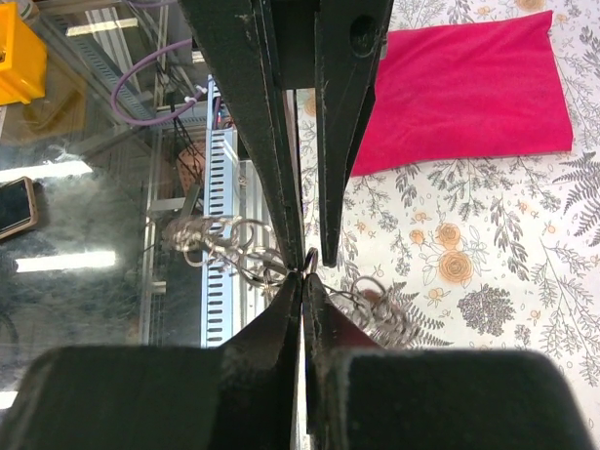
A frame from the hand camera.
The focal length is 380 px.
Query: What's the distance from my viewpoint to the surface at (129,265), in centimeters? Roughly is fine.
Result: Approximately 51 cm
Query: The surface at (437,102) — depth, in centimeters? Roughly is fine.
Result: Approximately 51 cm
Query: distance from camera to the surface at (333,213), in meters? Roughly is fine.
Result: Approximately 0.13 m
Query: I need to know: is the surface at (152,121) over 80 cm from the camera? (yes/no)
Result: No
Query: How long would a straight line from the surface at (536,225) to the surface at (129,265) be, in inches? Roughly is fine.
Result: Approximately 20 in
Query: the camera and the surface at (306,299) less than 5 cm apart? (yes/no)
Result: No
